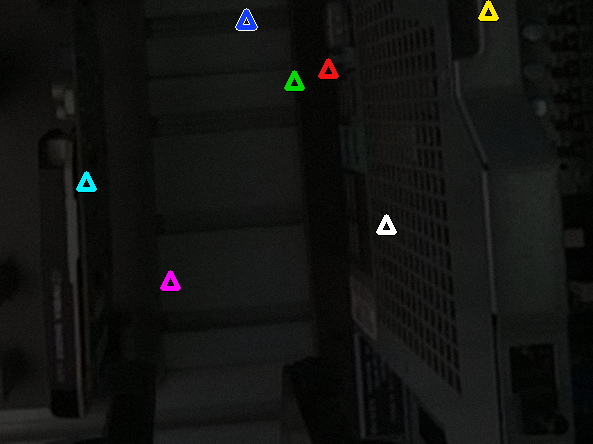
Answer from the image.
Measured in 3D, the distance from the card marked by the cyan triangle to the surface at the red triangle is 11 cm.
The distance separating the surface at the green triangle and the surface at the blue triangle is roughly 3 cm.
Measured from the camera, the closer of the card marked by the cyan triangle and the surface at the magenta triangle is the card marked by the cyan triangle.
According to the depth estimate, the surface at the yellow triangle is 21 cm from the camera.
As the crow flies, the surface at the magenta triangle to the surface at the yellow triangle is 19 cm.
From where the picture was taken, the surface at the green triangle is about 34 cm away.
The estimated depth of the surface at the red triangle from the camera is 34 cm.
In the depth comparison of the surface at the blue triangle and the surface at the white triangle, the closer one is the surface at the white triangle.
